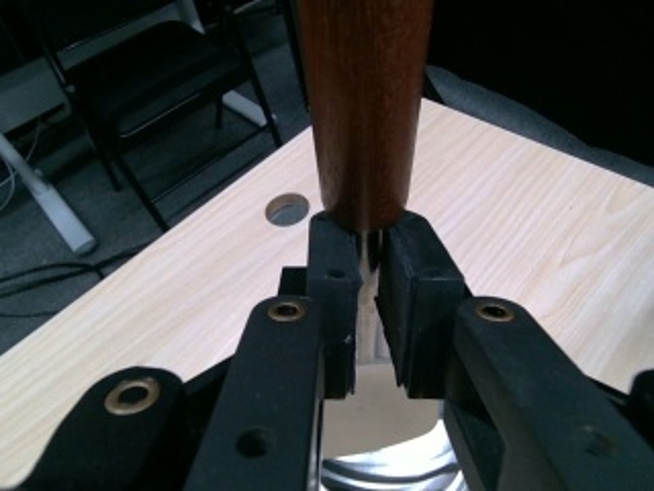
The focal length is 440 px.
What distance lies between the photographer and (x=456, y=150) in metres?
0.508

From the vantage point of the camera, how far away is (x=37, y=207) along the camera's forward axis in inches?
61.47

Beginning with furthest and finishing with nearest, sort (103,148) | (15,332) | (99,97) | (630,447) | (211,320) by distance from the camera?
1. (103,148)
2. (15,332)
3. (99,97)
4. (211,320)
5. (630,447)

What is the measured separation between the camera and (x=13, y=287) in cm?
135.0

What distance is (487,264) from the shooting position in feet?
1.335

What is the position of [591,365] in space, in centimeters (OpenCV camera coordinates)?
(20.6, 9.3, 33.9)

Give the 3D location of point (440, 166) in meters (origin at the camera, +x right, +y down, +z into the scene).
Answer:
(0.127, -0.088, 0.495)

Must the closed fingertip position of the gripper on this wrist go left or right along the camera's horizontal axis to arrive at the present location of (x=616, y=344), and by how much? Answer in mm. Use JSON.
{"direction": "right", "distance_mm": 218}

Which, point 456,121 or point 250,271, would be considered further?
point 456,121

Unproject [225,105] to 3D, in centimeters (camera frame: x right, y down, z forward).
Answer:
(-40.0, -55.5, 175.4)

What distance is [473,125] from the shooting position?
531 mm

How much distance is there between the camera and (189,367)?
15.17 inches

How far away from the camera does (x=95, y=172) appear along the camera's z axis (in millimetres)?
1632

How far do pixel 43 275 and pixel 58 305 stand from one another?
14.9cm

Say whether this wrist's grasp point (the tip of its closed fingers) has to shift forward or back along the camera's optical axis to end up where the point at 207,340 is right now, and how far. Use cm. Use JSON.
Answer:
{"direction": "forward", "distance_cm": 28.7}

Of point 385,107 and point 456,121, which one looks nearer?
point 385,107

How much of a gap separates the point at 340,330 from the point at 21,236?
5.702 ft

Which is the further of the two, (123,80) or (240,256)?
(123,80)

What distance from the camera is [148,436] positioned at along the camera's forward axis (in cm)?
5.4

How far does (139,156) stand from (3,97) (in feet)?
1.420

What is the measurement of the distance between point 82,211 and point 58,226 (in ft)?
0.346

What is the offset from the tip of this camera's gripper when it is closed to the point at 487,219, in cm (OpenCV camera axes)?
(14.8, -3.2, 32.7)

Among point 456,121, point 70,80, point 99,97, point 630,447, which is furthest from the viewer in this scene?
point 99,97

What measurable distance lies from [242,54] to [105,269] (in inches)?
29.39

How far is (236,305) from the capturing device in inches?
16.48

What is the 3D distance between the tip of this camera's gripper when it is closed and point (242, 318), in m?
0.316

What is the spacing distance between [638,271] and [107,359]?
0.481 m
